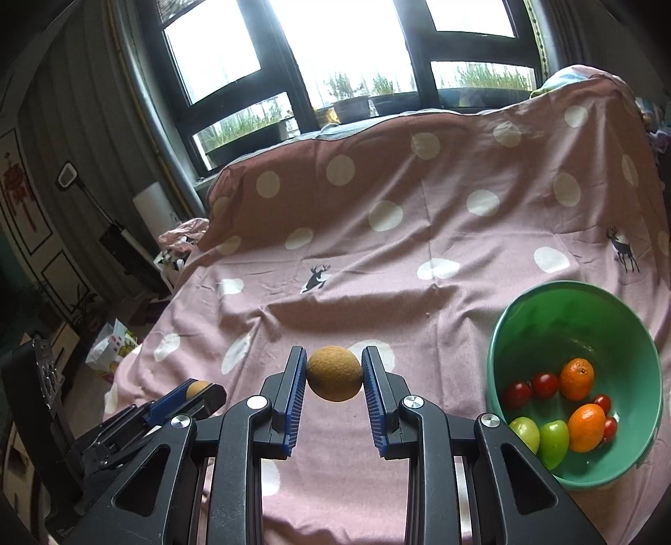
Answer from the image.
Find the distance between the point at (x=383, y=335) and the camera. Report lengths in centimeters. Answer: 31.7 centimeters
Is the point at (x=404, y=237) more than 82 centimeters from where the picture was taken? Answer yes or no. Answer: no
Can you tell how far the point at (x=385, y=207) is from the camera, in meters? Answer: 0.483 meters
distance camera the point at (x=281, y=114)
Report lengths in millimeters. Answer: 1038 millimeters
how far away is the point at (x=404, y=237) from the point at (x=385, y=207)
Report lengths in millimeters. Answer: 94 millimeters
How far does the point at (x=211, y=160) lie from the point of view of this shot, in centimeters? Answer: 120.8 centimeters
